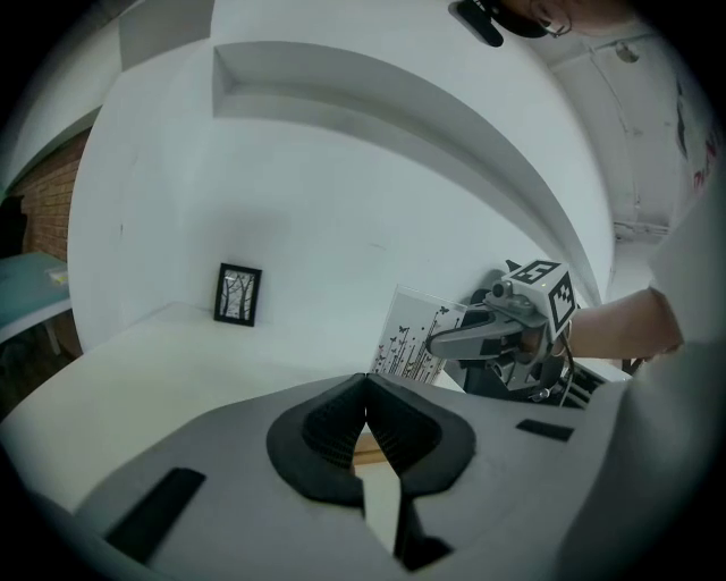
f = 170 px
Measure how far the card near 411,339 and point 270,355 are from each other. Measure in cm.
about 45.0 cm
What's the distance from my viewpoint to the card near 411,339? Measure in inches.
about 6.9 in
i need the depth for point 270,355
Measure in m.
about 0.448 m
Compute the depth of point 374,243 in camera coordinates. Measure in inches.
about 18.3 in
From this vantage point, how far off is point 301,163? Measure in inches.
about 14.5 in
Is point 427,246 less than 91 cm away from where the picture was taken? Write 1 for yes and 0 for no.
1
